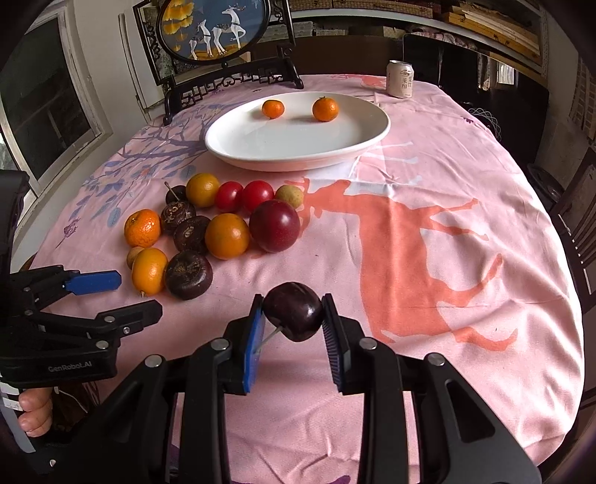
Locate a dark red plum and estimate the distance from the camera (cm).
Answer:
[274, 225], 16.3 cm

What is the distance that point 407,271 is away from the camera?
0.156 m

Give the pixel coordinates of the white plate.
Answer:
(346, 148)

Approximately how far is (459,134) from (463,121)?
7.7 cm

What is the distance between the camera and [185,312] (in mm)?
156

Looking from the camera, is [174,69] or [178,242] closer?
[178,242]

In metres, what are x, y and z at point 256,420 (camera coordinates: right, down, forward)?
(-0.022, 0.101, 0.101)

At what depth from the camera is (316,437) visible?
9.1cm

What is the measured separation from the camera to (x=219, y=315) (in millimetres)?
154

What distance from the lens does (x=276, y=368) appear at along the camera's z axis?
12.4cm

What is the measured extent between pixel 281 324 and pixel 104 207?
365 mm

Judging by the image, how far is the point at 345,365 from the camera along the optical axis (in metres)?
0.069

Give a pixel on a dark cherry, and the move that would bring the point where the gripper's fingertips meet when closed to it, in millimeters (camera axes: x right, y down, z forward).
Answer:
(294, 311), offset (-2, -6, -29)

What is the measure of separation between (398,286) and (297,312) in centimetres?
8.9

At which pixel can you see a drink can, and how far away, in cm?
[399, 79], 37.2 cm

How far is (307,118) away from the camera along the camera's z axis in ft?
1.082

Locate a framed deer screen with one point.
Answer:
(212, 27)

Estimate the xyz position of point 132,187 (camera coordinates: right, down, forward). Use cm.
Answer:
(-26.2, -8.9, 29.4)

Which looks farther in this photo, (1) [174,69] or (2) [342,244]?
(1) [174,69]

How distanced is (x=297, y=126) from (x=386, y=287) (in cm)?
27.1

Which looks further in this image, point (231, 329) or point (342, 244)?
point (342, 244)

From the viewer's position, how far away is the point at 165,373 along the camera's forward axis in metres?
0.059
